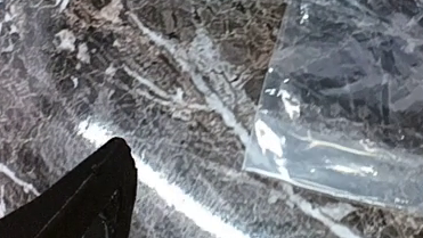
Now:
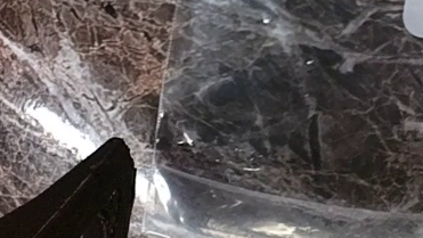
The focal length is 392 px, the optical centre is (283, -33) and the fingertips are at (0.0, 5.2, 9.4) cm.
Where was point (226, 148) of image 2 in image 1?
[321, 107]
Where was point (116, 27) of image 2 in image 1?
[245, 20]
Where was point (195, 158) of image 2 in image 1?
[297, 116]
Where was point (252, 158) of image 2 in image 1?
[340, 115]
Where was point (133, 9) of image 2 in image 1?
[259, 7]
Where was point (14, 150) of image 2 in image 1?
[139, 118]
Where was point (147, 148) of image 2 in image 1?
[261, 110]
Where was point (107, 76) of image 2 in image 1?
[234, 56]
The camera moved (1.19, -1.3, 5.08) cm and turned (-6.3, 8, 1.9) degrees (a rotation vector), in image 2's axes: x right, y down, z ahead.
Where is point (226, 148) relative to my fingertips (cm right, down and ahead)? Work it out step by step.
In image 1: (321, 107)
Lens distortion: large, but it has little effect on this depth
With the camera's turn undone = (321, 107) rotated by (6.3, -8, -1.9) degrees = (270, 59)
Shift in y = 59 − 148 = -89 px
Pixels from centre = 59 − (-33) = 92 px
Depth = (focal length × move down − pixels from centre × move ahead) ÷ shift = (392 × (-1.3) − 92 × 5.08) ÷ (-89) = (-509.6 − 467.36) ÷ (-89) = -976.96 ÷ (-89) = 11.0 cm
Right of the camera ≈ -1.7 cm
Down from the camera ≈ 5.5 cm
Offset = (right, down, depth) − fingertips = (-1.7, 5.5, 11.0) − (0.0, 5.2, 9.4) = (-1.7, 0.3, 1.6) cm
Between the fingers? maybe
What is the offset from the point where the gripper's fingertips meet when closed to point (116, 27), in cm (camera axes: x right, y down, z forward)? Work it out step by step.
In image 1: (245, 20)
Lens distortion: too large to triangulate
Estimated depth ≈ 10.9 cm
Right of the camera ≈ -5.0 cm
Down from the camera ≈ 1.8 cm
Offset = (right, down, depth) − fingertips = (-5.0, 1.8, 10.9) − (0.0, 5.2, 9.4) = (-5.0, -3.4, 1.5) cm
Between the fingers? no
